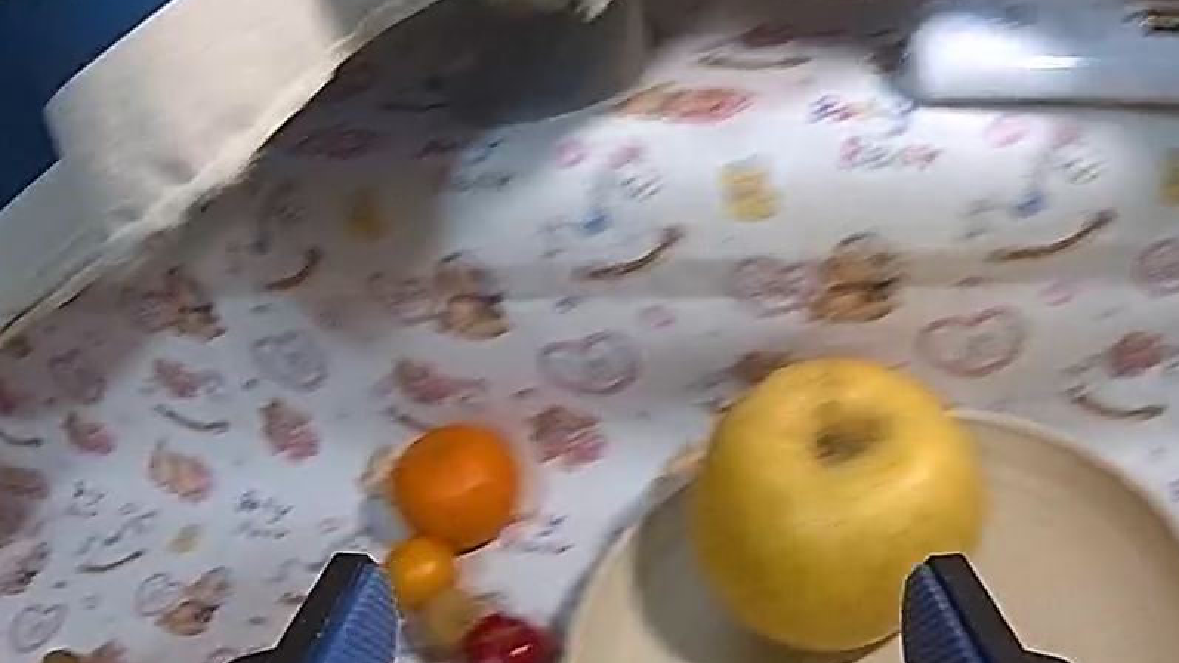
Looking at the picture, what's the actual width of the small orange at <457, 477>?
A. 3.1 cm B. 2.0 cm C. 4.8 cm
C. 4.8 cm
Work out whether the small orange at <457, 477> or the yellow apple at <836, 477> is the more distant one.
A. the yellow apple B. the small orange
B. the small orange
